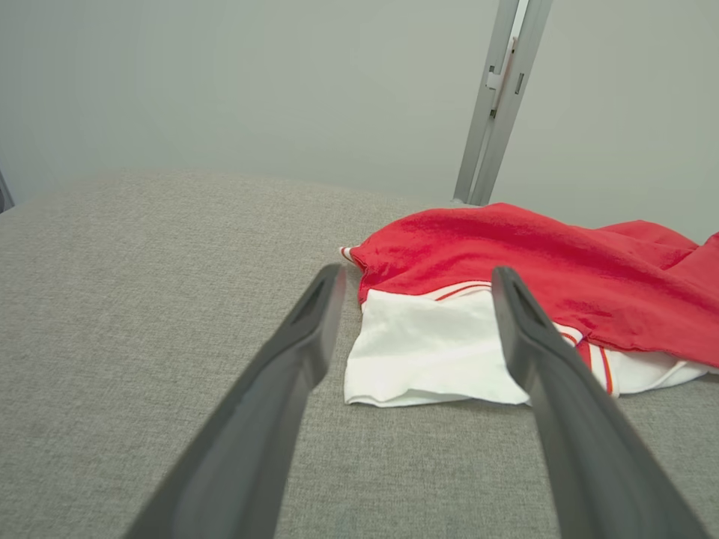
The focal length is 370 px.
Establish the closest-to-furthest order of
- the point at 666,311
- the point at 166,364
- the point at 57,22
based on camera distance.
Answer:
the point at 166,364 → the point at 666,311 → the point at 57,22

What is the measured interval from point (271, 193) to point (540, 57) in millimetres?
522

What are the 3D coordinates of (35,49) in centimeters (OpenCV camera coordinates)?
(-58.3, -39.7, 67.9)

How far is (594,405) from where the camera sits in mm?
61

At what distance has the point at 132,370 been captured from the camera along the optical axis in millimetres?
219

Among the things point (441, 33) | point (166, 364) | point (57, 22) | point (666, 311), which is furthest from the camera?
point (57, 22)

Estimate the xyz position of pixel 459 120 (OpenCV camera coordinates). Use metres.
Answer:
(0.190, -0.285, 0.667)

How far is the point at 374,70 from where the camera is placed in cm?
63.7

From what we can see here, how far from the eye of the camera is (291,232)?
339mm

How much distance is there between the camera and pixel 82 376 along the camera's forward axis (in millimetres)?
215

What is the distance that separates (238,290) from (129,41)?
0.650 m

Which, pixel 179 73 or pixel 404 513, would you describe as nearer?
pixel 404 513

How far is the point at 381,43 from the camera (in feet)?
1.998

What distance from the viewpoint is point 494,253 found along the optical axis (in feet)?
0.909

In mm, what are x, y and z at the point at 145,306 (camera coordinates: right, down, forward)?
(-140, 24, 257)

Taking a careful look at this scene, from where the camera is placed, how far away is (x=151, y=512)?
5.4 cm

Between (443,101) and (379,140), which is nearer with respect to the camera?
(443,101)

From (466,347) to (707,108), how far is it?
0.776 m

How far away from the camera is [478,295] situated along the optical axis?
233 millimetres

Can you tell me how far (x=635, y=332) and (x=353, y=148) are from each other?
60.3 centimetres

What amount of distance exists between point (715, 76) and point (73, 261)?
0.959m

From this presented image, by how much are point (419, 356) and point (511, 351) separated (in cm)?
14.4
